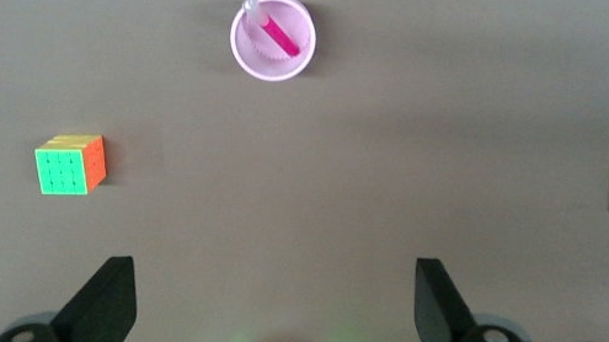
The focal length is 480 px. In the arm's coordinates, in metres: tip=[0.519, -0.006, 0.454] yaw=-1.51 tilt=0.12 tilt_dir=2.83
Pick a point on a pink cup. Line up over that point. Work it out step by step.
Pink cup: pixel (261, 58)
Going straight down, the gripper lands at: (311, 85)
Gap right in the image ≈ -0.060 m
Gap up in the image ≈ 0.039 m
Image right, in the arm's axes = (cos(yaw), sin(yaw)) = (cos(-1.51), sin(-1.51)) = (0.061, -0.998)
Image up, in the arm's axes = (-sin(yaw), cos(yaw)) = (0.998, 0.061)
Move = gap right * image right + gap up * image up = -0.060 * (0.061, -0.998) + 0.039 * (0.998, 0.061) = (0.035, 0.062) m
Goal = tip + move = (0.519, -0.006) + (0.035, 0.062) = (0.554, 0.056) m
Distance to move = sqrt(0.035^2 + 0.062^2) = 0.071 m
Lined up before the move (within 0.02 m)? 0.071 >= 0.02, so no
